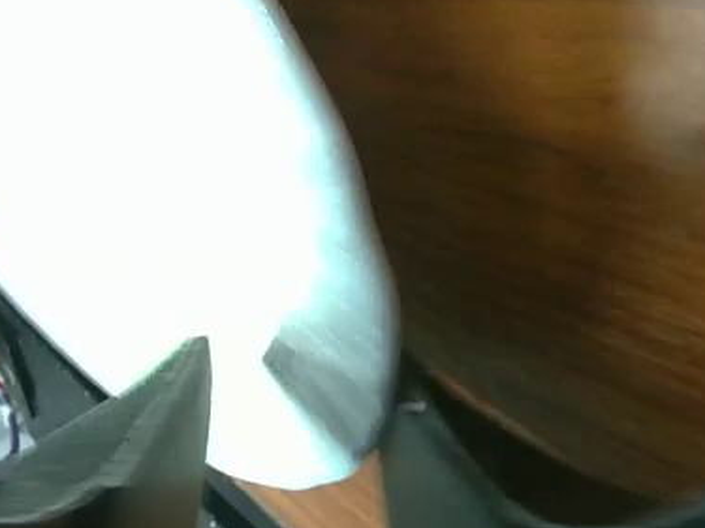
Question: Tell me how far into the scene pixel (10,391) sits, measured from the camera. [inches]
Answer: approx. 19.4 inches

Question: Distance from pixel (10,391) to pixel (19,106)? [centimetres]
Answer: approx. 36.8 centimetres

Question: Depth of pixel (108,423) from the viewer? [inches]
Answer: approx. 3.8 inches

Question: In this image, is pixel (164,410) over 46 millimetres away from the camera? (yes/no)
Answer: yes

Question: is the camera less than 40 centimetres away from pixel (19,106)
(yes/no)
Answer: yes

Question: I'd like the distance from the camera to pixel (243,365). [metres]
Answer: approx. 0.165 metres

